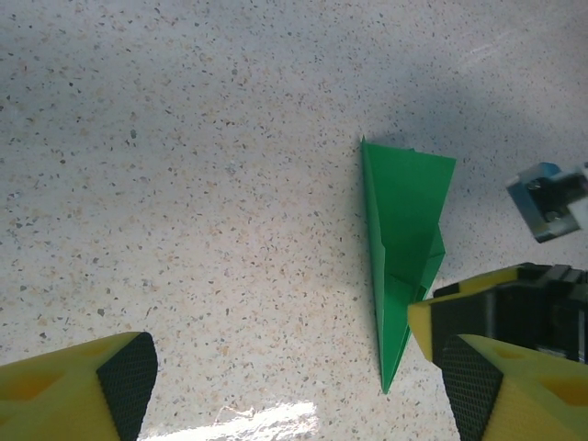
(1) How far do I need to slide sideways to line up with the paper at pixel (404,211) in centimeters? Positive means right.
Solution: 8.4
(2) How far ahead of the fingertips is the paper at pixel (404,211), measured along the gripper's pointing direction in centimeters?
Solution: 19.4
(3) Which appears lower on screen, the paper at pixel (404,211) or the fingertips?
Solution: the fingertips
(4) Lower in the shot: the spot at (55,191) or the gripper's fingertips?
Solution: the gripper's fingertips
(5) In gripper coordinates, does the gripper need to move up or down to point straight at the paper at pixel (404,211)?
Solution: down
